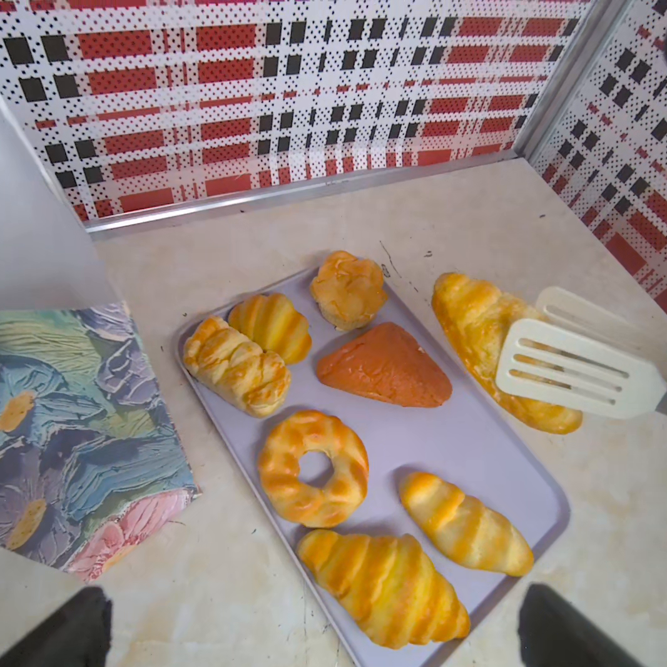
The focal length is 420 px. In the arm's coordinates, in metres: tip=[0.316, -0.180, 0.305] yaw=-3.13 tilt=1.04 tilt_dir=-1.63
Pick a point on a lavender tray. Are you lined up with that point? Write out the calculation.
Lavender tray: pixel (457, 442)
Spot straight below the gripper: (267, 650)
Error right in the image ≈ 0.194 m
Error up in the image ≈ 0.178 m
Image right, in the arm's axes = (cos(yaw), sin(yaw)) = (cos(-3.13), sin(-3.13)) = (-1.000, -0.012)
Image up, in the arm's axes = (-sin(yaw), cos(yaw)) = (0.012, -1.000)
Move = error right × image right + error up × image up = 0.194 × (-1.000, -0.012) + 0.178 × (0.012, -1.000) = (-0.192, -0.180) m
Target = tip + move = (0.316, -0.180) + (-0.192, -0.180) = (0.124, -0.360) m
Length of the move = √((-0.192)² + (-0.180)²) = 0.263 m
Lined up (within 0.02 m)? 0.263 ≥ 0.02, so no
